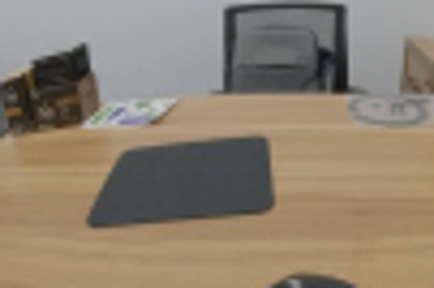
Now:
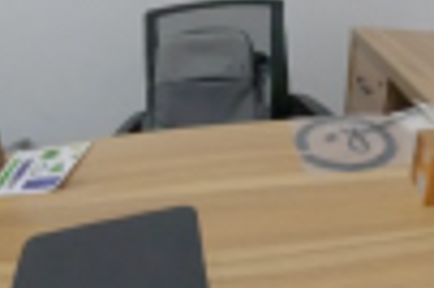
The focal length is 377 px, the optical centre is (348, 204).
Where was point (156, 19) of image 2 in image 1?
[235, 14]
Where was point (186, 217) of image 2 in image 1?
[259, 141]
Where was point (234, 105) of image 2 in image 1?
[299, 89]
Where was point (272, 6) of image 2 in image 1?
[337, 11]
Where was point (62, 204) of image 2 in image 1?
[155, 133]
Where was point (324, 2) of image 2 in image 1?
[383, 13]
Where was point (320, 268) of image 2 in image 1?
[355, 176]
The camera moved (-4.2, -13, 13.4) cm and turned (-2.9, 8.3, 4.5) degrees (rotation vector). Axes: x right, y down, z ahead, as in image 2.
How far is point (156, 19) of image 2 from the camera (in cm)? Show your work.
In image 1: (235, 14)
Lens distortion: too large to triangulate
Depth ≈ 89.6 cm
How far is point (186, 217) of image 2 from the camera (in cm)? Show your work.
In image 1: (259, 141)
Lens distortion: too large to triangulate
Depth ≈ 42.1 cm
